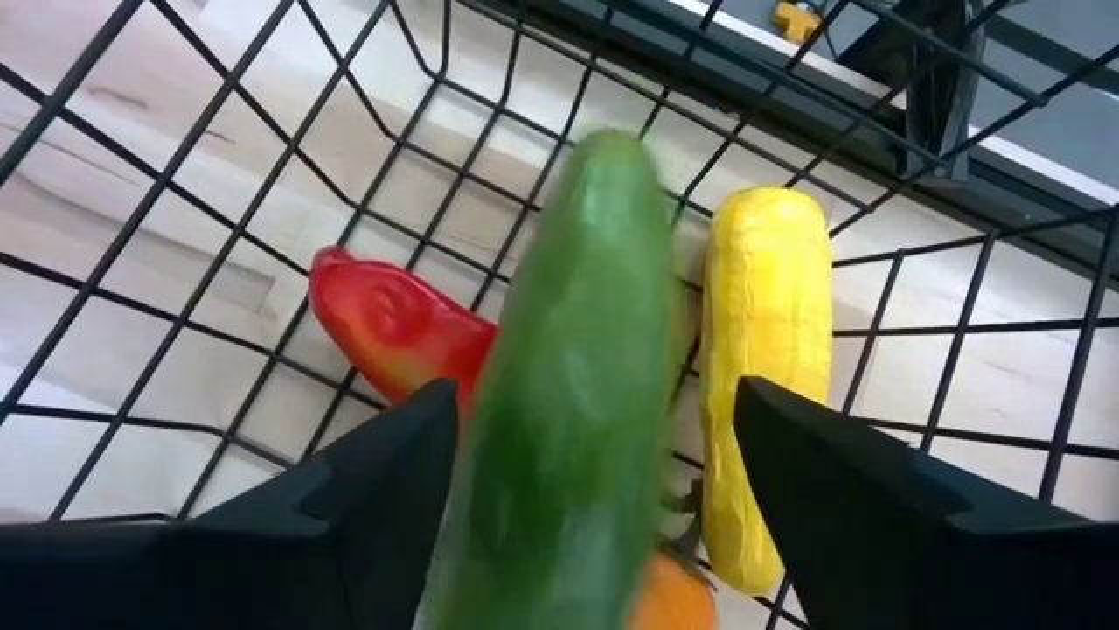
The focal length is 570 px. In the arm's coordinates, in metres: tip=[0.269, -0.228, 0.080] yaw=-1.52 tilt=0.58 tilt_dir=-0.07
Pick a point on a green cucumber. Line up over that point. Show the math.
Green cucumber: pixel (569, 403)
Where the gripper would land: (602, 408)
Error right in the picture ≈ -0.007 m
Error up in the picture ≈ 0.000 m
Picture right, in the arm's axes = (cos(yaw), sin(yaw)) = (cos(-1.52), sin(-1.52)) = (0.051, -0.999)
Picture up, in the arm's axes = (-sin(yaw), cos(yaw)) = (0.999, 0.051)
Move = error right · picture right + error up · picture up = -0.007 · (0.051, -0.999) + 0.000 · (0.999, 0.051) = (0.000, 0.007) m
New position = tip + move = (0.269, -0.228) + (0.000, 0.007) = (0.269, -0.221) m
Length of the move = √(0.000² + 0.007²) = 0.007 m
Lined up to begin with (within 0.02 m)? 0.007 < 0.02, so yes
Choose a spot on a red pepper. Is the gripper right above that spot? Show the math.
Red pepper: pixel (394, 324)
Where the gripper would land: (602, 408)
Error right in the picture ≈ -0.053 m
Error up in the picture ≈ 0.025 m
Picture right, in the arm's axes = (cos(yaw), sin(yaw)) = (cos(-1.52), sin(-1.52)) = (0.051, -0.999)
Picture up, in the arm's axes = (-sin(yaw), cos(yaw)) = (0.999, 0.051)
Move = error right · picture right + error up · picture up = -0.053 · (0.051, -0.999) + 0.025 · (0.999, 0.051) = (0.022, 0.054) m
New position = tip + move = (0.269, -0.228) + (0.022, 0.054) = (0.291, -0.174) m
Length of the move = √(0.022² + 0.054²) = 0.058 m
Lined up (within 0.02 m)? 0.058 ≥ 0.02, so no
